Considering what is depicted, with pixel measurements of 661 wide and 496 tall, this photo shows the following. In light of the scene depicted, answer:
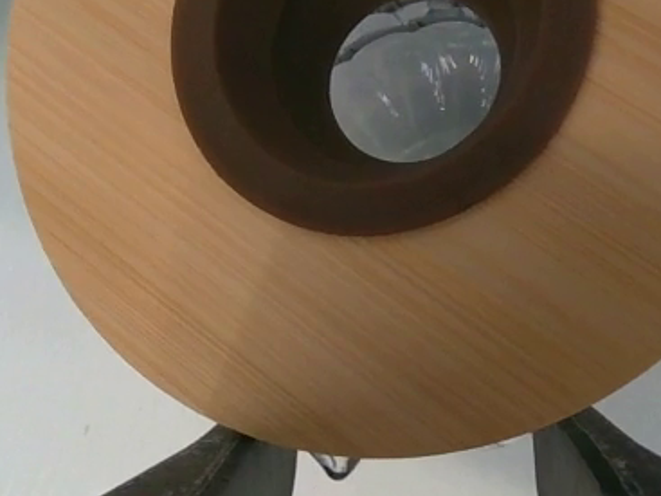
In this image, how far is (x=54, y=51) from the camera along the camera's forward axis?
0.127 metres

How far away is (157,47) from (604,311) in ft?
0.244

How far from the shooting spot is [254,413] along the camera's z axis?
10.8 cm

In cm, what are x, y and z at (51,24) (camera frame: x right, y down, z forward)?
(-4.2, -3.4, 12.8)

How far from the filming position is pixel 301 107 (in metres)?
0.131

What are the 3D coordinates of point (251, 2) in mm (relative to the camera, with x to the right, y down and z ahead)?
(-11, -36, 121)

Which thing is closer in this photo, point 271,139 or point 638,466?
point 638,466

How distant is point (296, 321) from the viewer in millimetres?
107

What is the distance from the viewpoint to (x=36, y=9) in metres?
0.129

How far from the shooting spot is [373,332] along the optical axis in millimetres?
103

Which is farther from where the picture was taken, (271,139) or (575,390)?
(271,139)

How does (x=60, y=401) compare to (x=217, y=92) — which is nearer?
(x=217, y=92)

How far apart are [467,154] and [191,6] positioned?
0.047 m

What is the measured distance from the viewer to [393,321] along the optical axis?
0.102 m

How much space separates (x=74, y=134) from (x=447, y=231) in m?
0.060

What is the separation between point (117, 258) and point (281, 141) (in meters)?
0.029

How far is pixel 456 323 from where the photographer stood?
0.326 feet

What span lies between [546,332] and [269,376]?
0.038 metres

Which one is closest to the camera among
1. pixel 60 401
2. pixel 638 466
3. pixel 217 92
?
pixel 638 466

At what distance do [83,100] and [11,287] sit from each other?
15.1 cm

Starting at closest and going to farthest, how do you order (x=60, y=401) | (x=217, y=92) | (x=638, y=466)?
1. (x=638, y=466)
2. (x=217, y=92)
3. (x=60, y=401)

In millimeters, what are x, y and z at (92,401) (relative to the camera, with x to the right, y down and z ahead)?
(-71, 46, 240)

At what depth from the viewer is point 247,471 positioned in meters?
0.105
